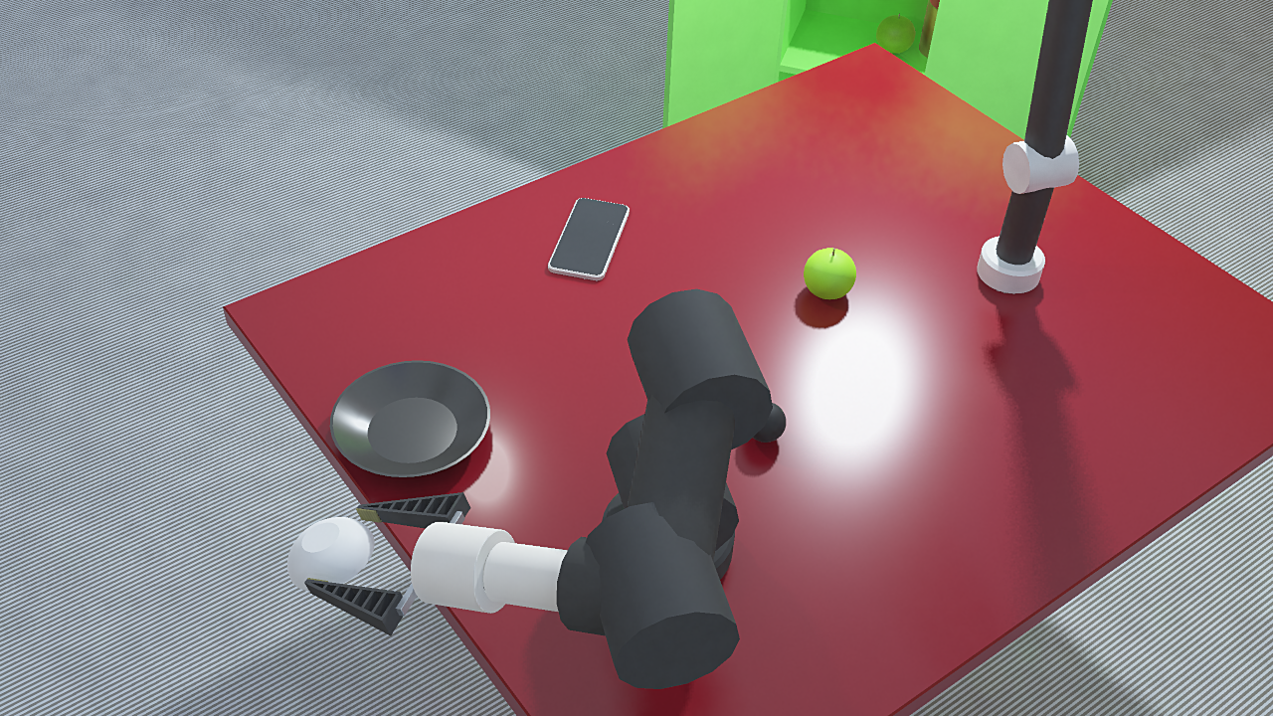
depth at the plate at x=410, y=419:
1.42 meters
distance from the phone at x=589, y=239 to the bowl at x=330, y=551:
0.60 meters
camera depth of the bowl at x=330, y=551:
1.17 meters
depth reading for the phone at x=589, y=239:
1.63 meters
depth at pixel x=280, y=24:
3.13 meters
